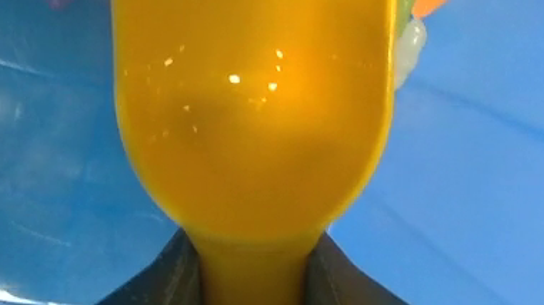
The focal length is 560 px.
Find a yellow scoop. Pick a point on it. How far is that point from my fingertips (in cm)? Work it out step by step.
Where the fingertips would meet: at (253, 230), depth ≈ 14.9 cm
Yellow scoop: at (256, 22), depth ≈ 11.5 cm
Forward = object depth - fingertip depth = 11.5 - 14.9 = -3.4 cm
Right of the fingertips ≈ 0.1 cm
Down from the fingertips ≈ -4.7 cm
Total distance = √(forward² + right² + down²) = √((-3.4)² + 0.1² + (-4.7)²) = 5.8 cm
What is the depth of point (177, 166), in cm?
11.9
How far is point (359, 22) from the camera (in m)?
0.122
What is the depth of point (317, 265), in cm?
10.9
